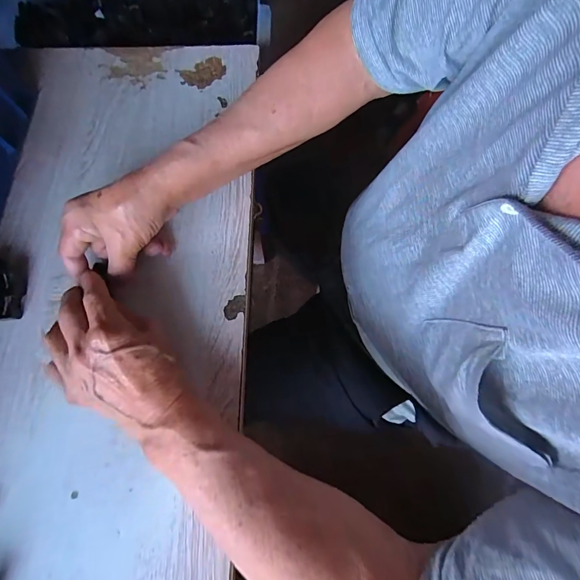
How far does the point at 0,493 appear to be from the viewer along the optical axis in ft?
1.017

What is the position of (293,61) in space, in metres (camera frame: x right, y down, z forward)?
(0.002, -0.203, 0.297)

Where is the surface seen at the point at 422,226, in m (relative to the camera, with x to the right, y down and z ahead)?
(0.114, -0.058, 0.318)

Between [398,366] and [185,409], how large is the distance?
8.70 inches

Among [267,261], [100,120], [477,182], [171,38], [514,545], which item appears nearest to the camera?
[514,545]

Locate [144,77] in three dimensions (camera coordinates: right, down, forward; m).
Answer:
(-0.183, -0.268, 0.410)

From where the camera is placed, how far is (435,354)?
319mm

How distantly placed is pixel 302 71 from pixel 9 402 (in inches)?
15.85

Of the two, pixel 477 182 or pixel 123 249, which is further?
pixel 123 249

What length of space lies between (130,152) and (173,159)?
0.138m

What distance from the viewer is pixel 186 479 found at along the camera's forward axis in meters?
0.274

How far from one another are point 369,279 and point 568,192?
21.5 cm

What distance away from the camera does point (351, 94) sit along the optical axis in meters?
0.310

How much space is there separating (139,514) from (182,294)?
0.627 feet

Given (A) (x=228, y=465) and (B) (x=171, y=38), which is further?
(B) (x=171, y=38)

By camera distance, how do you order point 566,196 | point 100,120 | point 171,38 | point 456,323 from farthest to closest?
point 171,38, point 100,120, point 456,323, point 566,196

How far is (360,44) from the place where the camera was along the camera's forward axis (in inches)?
11.05

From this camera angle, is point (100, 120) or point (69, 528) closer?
point (69, 528)

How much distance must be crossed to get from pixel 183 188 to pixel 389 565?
1.027ft

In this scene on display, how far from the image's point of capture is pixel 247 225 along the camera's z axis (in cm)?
37.5

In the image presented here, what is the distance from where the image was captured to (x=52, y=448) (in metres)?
0.320

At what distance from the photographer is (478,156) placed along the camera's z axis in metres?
0.248

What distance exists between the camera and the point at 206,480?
0.271m
